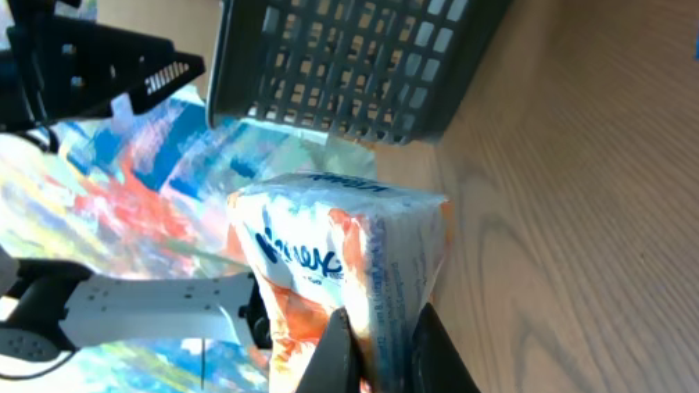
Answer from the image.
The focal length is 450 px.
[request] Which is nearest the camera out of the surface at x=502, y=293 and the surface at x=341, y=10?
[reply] The surface at x=502, y=293 sits closer.
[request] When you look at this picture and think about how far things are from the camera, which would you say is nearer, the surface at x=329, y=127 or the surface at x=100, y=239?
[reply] The surface at x=329, y=127.
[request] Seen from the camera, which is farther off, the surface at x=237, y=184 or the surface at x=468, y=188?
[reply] Looks like the surface at x=237, y=184.
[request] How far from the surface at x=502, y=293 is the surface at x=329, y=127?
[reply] It's about 30.2 cm.
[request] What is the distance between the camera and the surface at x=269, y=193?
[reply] Approximately 10.4 cm.
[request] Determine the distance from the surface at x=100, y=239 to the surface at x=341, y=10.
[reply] Estimated: 100.6 cm.
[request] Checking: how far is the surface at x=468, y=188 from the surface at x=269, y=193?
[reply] Just about 37.1 cm.
